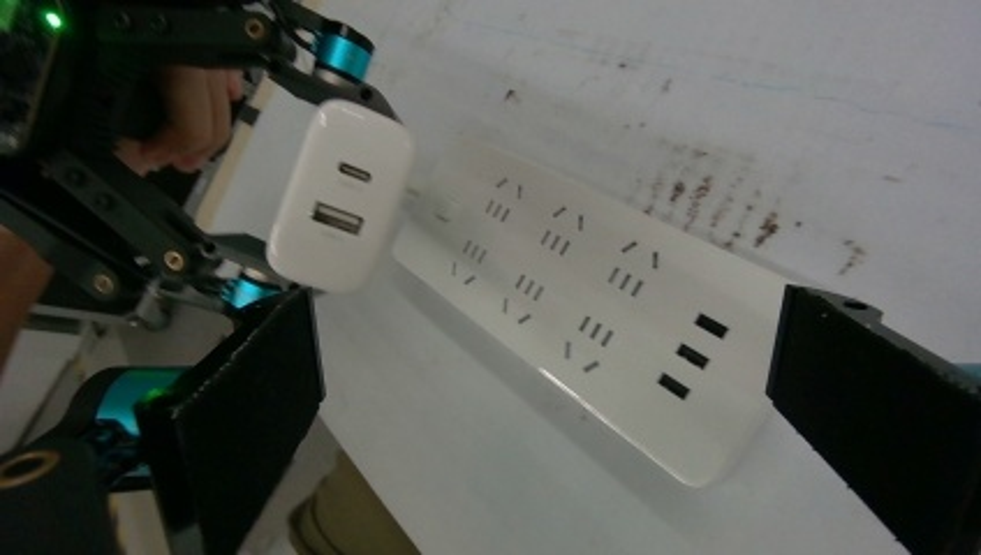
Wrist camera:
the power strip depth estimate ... 21.6 centimeters.
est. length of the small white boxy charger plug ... 4.7 centimeters.
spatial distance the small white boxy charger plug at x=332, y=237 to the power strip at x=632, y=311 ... 13.6 centimeters.
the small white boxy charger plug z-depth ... 12.9 centimeters.
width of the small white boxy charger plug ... 2.7 centimeters.
